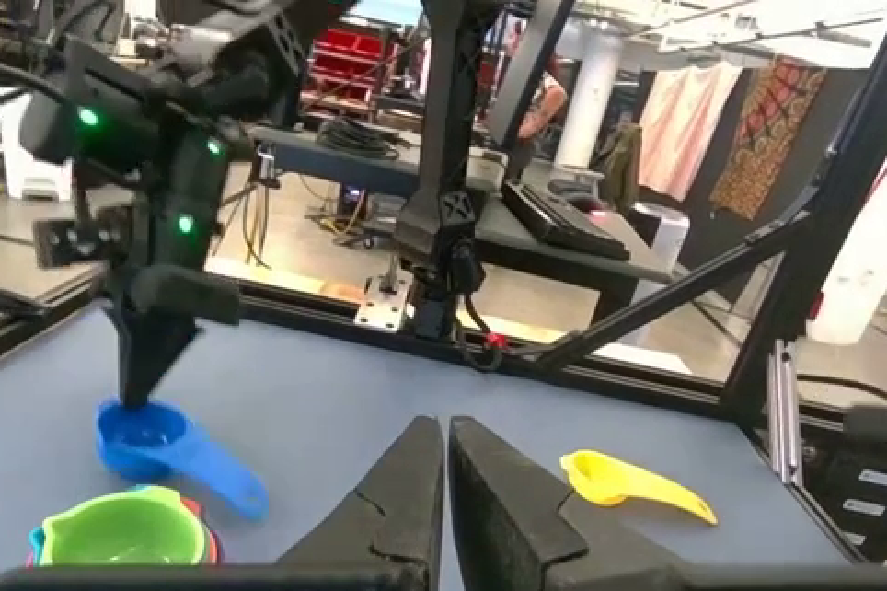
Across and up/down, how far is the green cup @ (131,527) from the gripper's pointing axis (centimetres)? 14.6 left, 14.2 down
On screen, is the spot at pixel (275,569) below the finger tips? yes
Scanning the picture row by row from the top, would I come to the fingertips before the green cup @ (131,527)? yes
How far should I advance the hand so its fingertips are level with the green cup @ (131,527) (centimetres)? 15.8
